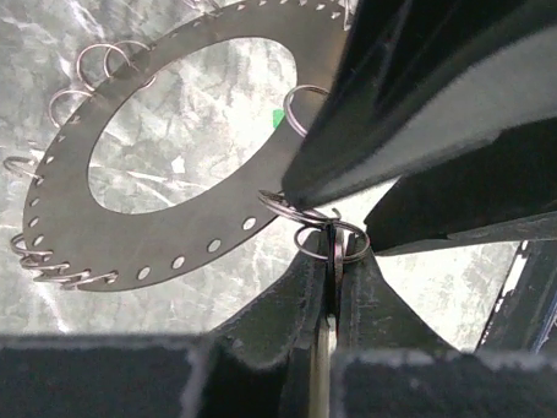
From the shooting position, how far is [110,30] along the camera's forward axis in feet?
0.80

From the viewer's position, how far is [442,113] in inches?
3.20

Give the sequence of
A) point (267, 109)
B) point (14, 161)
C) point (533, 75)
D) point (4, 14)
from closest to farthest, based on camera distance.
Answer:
point (533, 75) < point (4, 14) < point (14, 161) < point (267, 109)

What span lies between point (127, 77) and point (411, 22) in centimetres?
18.2

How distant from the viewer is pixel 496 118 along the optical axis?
0.08m

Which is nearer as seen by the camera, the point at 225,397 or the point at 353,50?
the point at 225,397

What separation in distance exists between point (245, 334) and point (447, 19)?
67 millimetres

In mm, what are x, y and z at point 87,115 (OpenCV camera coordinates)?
(-84, -42, 252)

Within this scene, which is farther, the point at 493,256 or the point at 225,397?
the point at 493,256

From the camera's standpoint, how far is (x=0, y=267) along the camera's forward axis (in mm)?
267

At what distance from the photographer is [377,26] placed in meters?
0.12

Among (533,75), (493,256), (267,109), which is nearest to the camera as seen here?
(533,75)

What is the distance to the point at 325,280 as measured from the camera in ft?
0.35

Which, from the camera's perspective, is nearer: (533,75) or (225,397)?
(225,397)

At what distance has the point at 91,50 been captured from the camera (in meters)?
0.24

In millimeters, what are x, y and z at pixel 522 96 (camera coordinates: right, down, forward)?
(34, -16, 69)

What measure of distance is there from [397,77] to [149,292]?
0.735ft

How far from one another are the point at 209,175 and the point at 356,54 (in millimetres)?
172

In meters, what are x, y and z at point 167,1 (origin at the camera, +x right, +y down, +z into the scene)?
(-0.049, -0.094, 0.245)

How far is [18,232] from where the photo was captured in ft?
0.86

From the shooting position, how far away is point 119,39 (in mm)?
245

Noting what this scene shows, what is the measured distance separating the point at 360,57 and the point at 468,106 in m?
0.05

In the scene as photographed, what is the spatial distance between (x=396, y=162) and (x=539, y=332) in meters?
0.39
